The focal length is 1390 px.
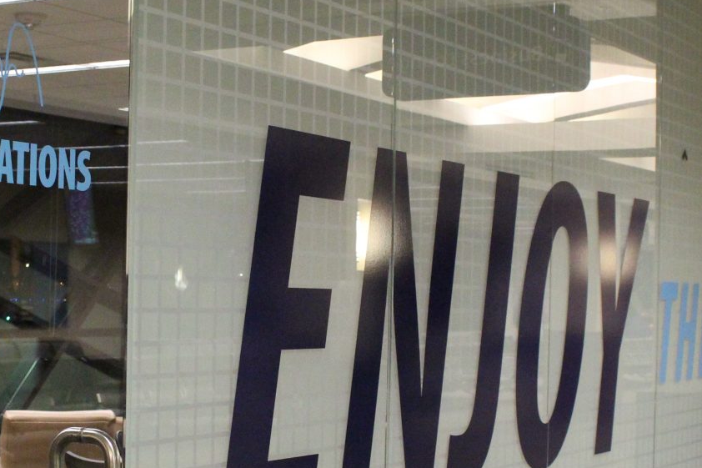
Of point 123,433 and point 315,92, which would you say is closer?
point 123,433

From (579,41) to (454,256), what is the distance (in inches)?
44.0

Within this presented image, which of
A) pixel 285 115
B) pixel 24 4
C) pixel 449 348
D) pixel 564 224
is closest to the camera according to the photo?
pixel 24 4

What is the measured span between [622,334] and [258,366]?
2192mm

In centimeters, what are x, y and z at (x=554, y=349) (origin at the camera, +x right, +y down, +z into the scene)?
(62, 35, 428)

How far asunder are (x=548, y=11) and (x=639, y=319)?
1247mm

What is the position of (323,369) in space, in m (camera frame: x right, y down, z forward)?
(-0.06, 0.30, 3.10)

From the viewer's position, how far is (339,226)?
3.17 meters

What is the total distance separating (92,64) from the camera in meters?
2.48

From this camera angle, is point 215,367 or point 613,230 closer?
point 215,367

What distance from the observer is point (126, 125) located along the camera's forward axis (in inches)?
99.5

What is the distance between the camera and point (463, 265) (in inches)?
147

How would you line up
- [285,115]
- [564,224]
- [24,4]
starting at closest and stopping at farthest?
1. [24,4]
2. [285,115]
3. [564,224]

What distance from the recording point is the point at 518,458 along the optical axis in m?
4.05

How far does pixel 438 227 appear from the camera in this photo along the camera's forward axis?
3.60 meters

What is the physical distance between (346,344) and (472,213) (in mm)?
742

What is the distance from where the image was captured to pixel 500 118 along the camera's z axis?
3926 mm

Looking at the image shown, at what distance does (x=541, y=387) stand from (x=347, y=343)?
1179mm

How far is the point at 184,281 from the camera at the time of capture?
265 cm

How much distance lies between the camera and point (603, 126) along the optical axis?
4.60 metres

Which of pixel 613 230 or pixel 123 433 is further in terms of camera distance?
pixel 613 230

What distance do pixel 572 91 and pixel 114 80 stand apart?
7.13 feet

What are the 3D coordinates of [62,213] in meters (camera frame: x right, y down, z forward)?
(-0.52, -0.04, 2.49)
